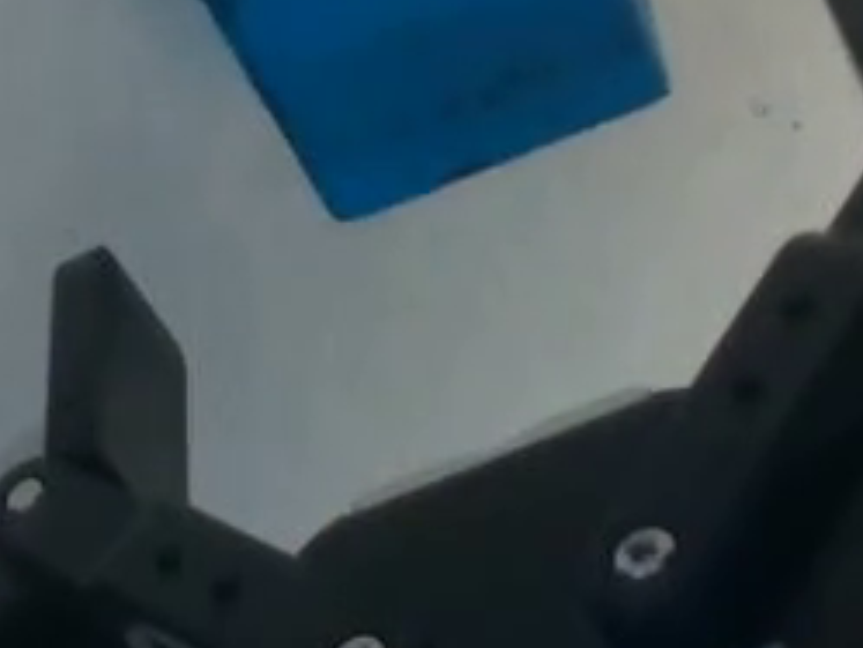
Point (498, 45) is 5.2 cm above the work surface.
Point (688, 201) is 0.0 cm above the work surface.
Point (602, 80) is 5.2 cm above the work surface.
